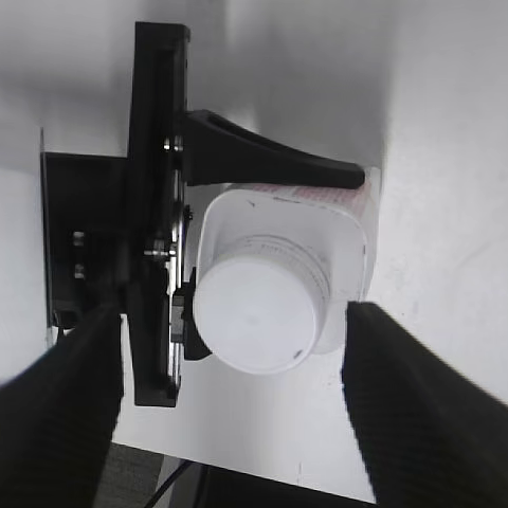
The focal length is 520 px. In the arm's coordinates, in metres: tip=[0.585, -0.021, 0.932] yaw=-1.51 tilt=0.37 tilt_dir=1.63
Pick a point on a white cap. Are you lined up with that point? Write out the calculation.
White cap: pixel (258, 301)
Going straight down, the gripper lands at: (273, 277)
Gap right in the image ≈ -0.003 m
Gap up in the image ≈ -0.008 m
Image right, in the arm's axes = (cos(yaw), sin(yaw)) = (cos(-1.51), sin(-1.51)) = (0.061, -0.998)
Image up, in the arm's axes = (-sin(yaw), cos(yaw)) = (0.998, 0.061)
Move = gap right * image right + gap up * image up = -0.003 * (0.061, -0.998) + (-0.008) * (0.998, 0.061) = (-0.008, 0.003) m
Goal = tip + move = (0.585, -0.021) + (-0.008, 0.003) = (0.577, -0.018) m
Length of the move = sqrt((-0.008)^2 + 0.003^2) = 0.009 m
Lined up (within 0.02 m)? 0.009 < 0.02, so yes
